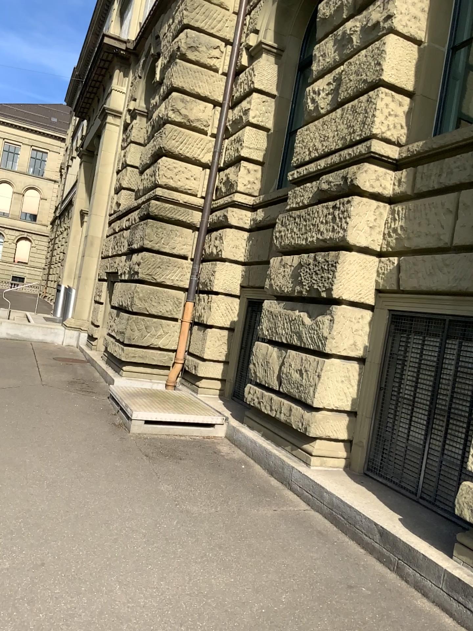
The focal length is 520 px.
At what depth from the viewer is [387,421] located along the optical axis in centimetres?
488

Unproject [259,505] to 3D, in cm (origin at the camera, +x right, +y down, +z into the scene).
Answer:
(18, 154, 411)

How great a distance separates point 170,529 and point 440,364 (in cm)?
249

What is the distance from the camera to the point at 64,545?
310 centimetres

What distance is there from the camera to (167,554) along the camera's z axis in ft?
10.4

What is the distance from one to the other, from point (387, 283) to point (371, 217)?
0.67 m

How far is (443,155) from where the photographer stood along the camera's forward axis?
14.4 ft

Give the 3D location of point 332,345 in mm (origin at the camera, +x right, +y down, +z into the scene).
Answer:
(909, 342, 4918)

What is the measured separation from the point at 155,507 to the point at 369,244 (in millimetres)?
2970

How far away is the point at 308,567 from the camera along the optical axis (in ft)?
11.0

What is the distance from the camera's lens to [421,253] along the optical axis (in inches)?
174

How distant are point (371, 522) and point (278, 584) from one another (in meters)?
0.98

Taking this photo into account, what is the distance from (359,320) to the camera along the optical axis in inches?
193

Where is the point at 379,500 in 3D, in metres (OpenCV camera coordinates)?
(1.17, 1.56, 4.27)

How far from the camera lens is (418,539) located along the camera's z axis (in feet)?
11.7

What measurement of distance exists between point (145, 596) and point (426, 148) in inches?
157

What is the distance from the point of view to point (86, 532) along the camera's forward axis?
3285 mm
